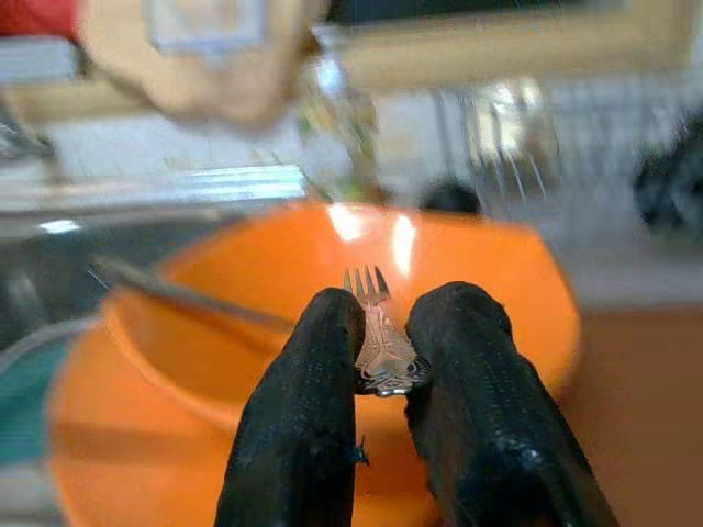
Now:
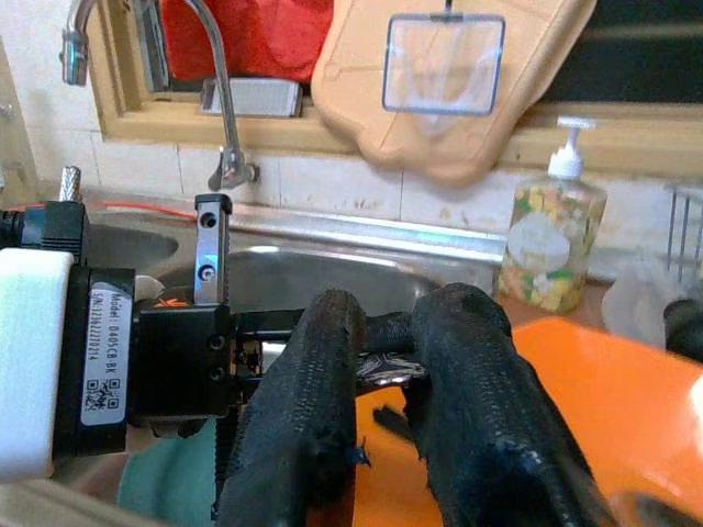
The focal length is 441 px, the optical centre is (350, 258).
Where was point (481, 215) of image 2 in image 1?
[287, 148]
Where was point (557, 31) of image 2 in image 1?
out of view
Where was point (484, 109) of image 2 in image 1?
[259, 35]
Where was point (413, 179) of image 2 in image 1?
[214, 124]
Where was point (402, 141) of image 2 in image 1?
[191, 83]
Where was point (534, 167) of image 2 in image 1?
hidden
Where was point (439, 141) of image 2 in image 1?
[227, 78]
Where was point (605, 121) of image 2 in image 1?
[382, 39]
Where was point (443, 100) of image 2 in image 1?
[214, 33]
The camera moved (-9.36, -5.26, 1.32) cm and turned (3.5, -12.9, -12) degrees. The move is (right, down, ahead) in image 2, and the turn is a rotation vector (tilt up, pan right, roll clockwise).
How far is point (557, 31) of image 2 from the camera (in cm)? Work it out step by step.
Match in image 1: out of view, so can't triangulate
Depth by eye: about 49.0 cm
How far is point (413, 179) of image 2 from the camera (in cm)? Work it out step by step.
Match in image 1: (214, 124)
Lens distortion: small
Without the rotation = (214, 124) rotated by (-3.5, 12.9, 12) degrees = (344, 143)
Parallax in x = 344 - 413 = -69 px
Pixels from centre = 344 - 350 = -6 px
Depth = (focal length * move right - pixels from centre * move ahead) / parallax = (441 * (-9.36) - (-6) * 1.32) / (-69) = (-4127.76 - (-7.92)) / (-69) = -4119.84 / (-69) = 59.7 cm
